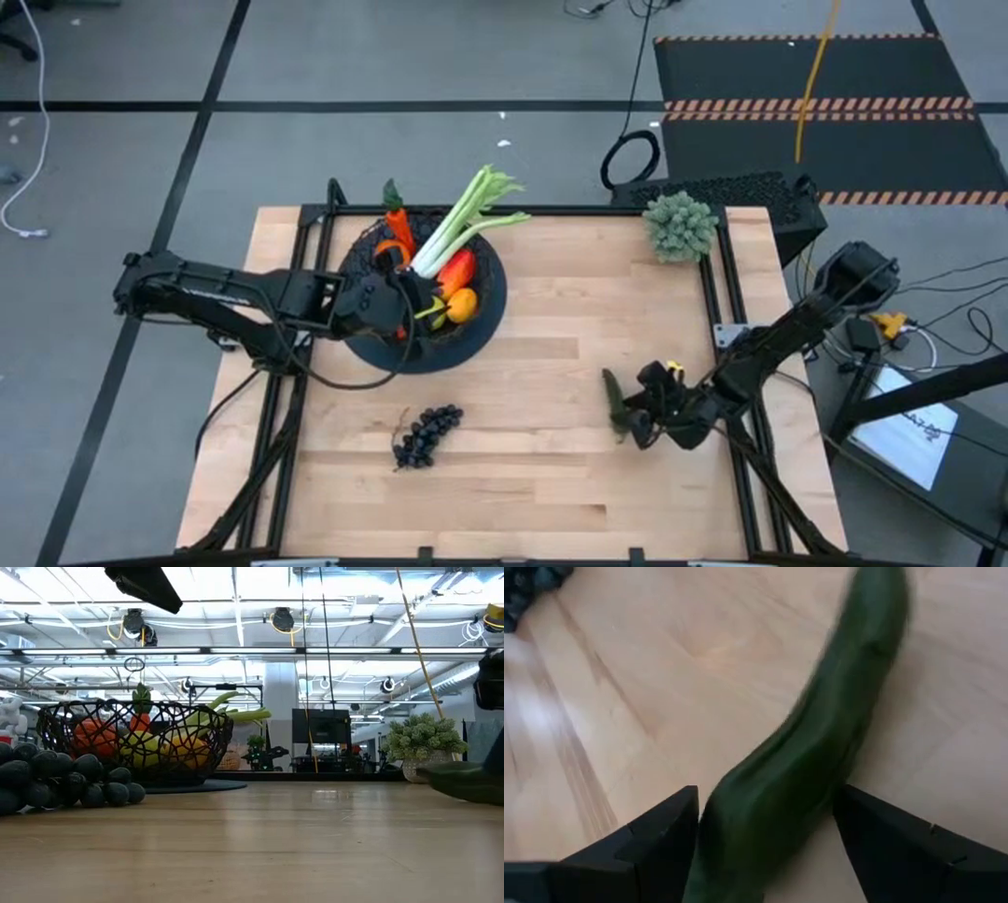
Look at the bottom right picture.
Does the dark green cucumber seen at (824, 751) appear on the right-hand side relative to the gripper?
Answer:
Yep.
